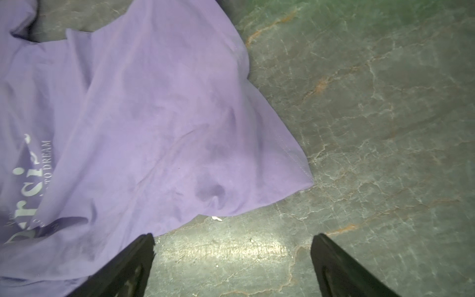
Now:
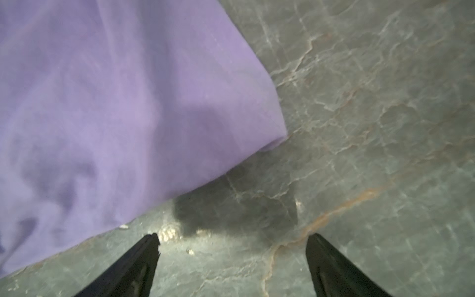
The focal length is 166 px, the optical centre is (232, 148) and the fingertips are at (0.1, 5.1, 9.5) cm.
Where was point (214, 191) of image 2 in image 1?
[269, 210]
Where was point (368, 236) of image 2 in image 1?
[351, 251]
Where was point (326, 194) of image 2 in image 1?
[328, 223]
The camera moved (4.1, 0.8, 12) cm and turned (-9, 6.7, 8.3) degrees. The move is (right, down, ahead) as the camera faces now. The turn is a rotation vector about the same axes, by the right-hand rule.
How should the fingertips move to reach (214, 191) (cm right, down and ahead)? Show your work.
Match in image 1: (269, 210)
Lens distortion: small
Without the rotation = (269, 210) rotated by (9, -6.7, -8.3) degrees = (254, 177)
Parallax in x = 254 - 214 = 40 px
Pixels from centre = 254 - 232 = 22 px
Depth = (focal length * move right - pixels from centre * move ahead) / parallax = (166 * 4.1 - 22 * 12) / 40 = (680.6 - 264) / 40 = 416.6 / 40 = 10.4 cm
Right of the camera ≈ -1.1 cm
Down from the camera ≈ 2.5 cm
From the fingertips = (right, down, depth) - fingertips = (-1.1, 2.5, 10.4) - (0.1, 5.1, 9.5) = (-1.2, -2.6, 0.9) cm
Between the fingers? no
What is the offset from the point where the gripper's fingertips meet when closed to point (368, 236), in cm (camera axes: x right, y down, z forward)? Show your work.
Match in image 1: (351, 251)
Lens distortion: small
Without the rotation = (351, 251) rotated by (9, -6.7, -8.3) degrees = (327, 198)
Parallax in x = 327 - 368 = -41 px
Pixels from centre = 327 - 232 = 95 px
Depth = (focal length * move right - pixels from centre * move ahead) / parallax = (166 * 4.1 - 95 * 12) / (-41) = (680.6 - 1140) / (-41) = -459.4 / (-41) = 11.2 cm
Right of the camera ≈ 9.2 cm
Down from the camera ≈ 5.6 cm
From the fingertips = (right, down, depth) - fingertips = (9.2, 5.6, 11.2) - (0.1, 5.1, 9.5) = (9.1, 0.5, 1.7) cm
Between the fingers? no
